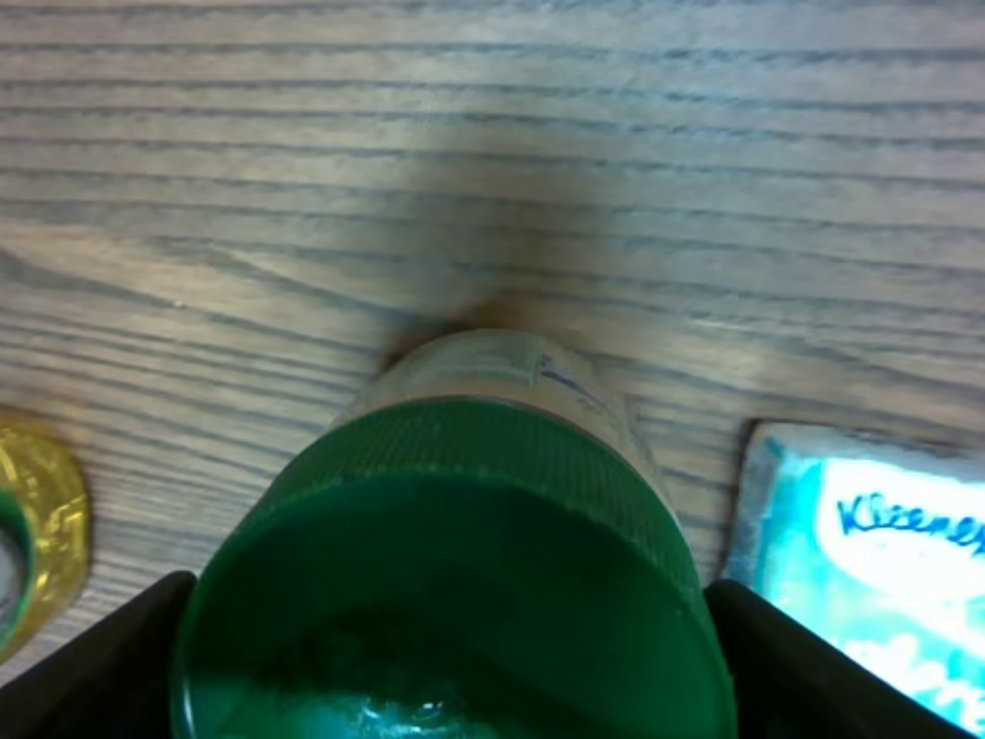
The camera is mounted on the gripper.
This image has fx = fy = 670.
The distance between the lens and the green-lidded jar at (446, 596) is 70 millimeters.
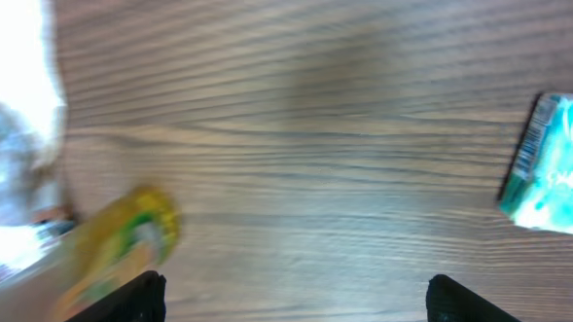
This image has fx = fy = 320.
The distance between the lens and the green packet at (560, 190) is 157 millimeters.
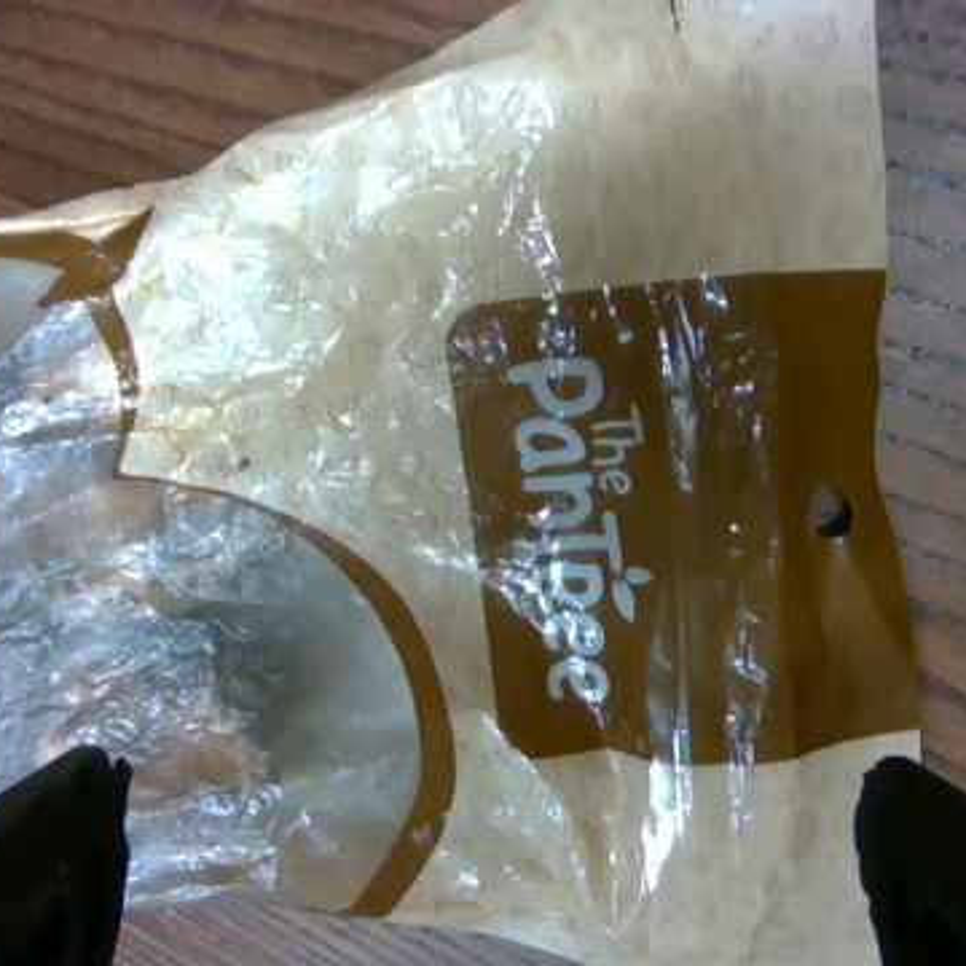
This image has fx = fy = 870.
The distance between the lens and the brown snack bag at (462, 344) is 126 millimeters.
